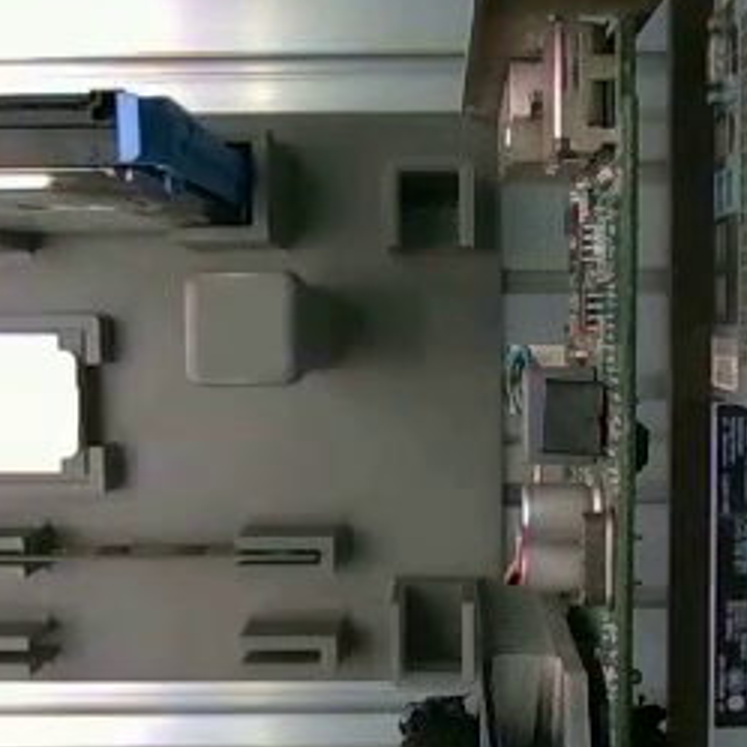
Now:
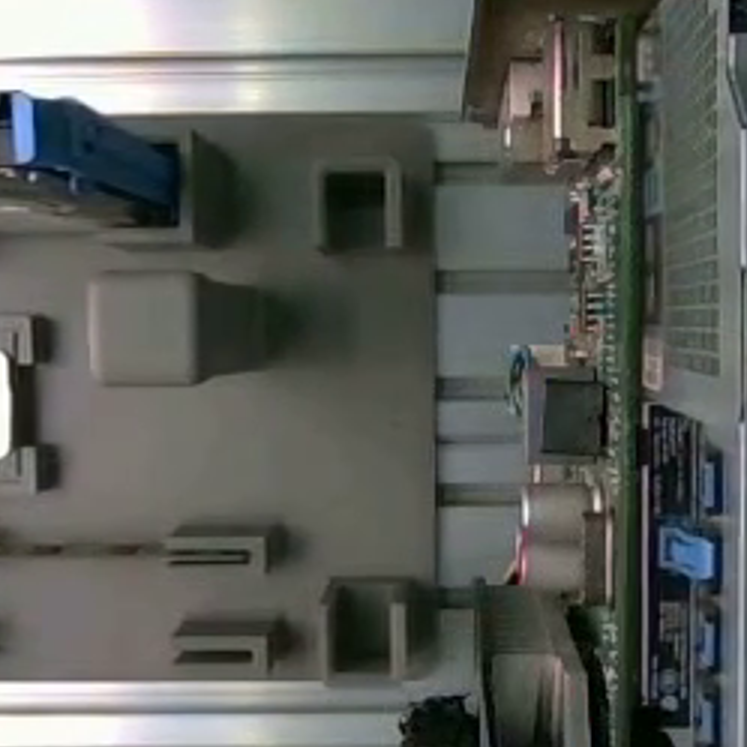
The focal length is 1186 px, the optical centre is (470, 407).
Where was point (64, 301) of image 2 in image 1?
[130, 300]
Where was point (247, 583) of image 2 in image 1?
[315, 582]
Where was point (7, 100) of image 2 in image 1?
[111, 99]
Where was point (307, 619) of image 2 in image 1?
[374, 618]
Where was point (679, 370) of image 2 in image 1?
out of view
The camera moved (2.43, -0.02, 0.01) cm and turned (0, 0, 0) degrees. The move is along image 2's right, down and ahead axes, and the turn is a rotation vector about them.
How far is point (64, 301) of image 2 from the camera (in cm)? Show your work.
Same point in image 1: (130, 300)
Lens distortion: small
Corrected for the turn = (130, 300) rotated by (0, 0, 0) degrees = (130, 300)
Shift in x = 130 - 64 = 66 px
Pixels from centre = 130 - 470 = -340 px
Depth = (focal length * move right - pixels from centre * move ahead) / shift = (1186 * 2.43 - (-340) * 0.01) / 66 = (2881.98 - (-3.4)) / 66 = 2885.38 / 66 = 43.7 cm
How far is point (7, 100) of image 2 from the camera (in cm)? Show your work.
Same point in image 1: (111, 99)
Lens distortion: small
Corrected for the turn = (111, 99) rotated by (0, 0, 0) degrees = (111, 99)
Shift in x = 111 - 7 = 104 px
Pixels from centre = 111 - 470 = -359 px
Depth = (focal length * move right - pixels from centre * move ahead) / shift = (1186 * 2.43 - (-359) * 0.01) / 104 = (2881.98 - (-3.59)) / 104 = 2885.57 / 104 = 27.7 cm
